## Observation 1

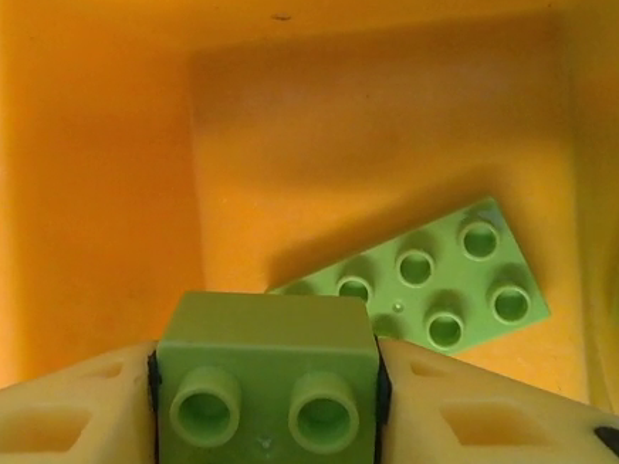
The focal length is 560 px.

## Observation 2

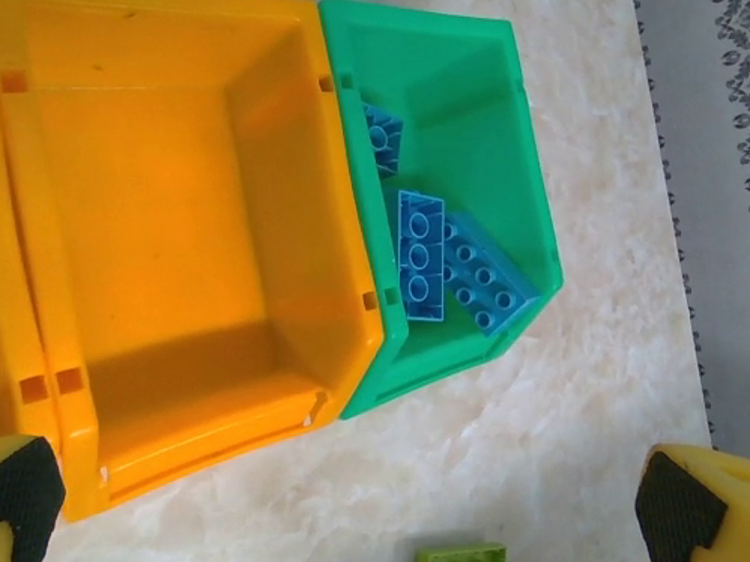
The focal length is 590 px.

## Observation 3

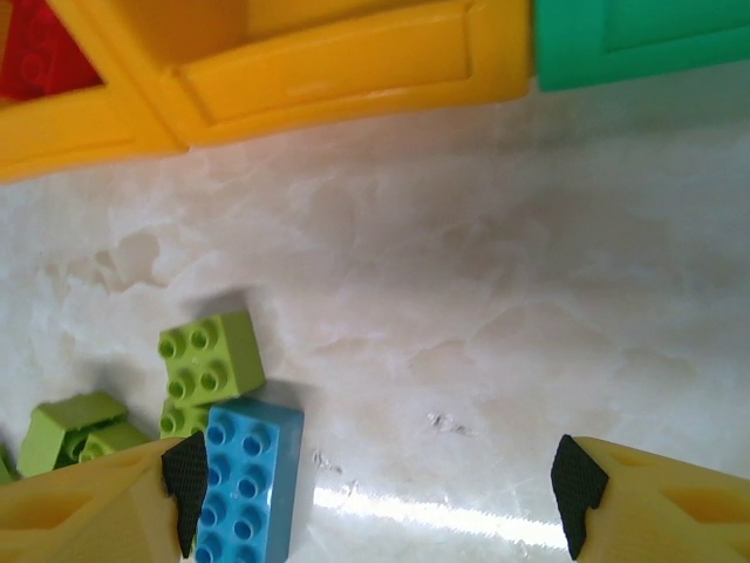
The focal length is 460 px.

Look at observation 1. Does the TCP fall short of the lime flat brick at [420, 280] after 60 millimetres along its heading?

no

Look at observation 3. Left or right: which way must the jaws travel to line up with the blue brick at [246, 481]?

left

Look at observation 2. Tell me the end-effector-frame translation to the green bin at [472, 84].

right by 68 millimetres; up by 14 millimetres; forward by 259 millimetres

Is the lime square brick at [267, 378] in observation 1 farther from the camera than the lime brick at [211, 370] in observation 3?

no

